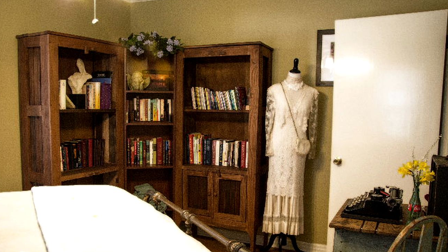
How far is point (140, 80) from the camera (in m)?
3.908
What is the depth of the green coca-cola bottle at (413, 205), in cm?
207.0
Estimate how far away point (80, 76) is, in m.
3.564
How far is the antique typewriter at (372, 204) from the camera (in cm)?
211.5
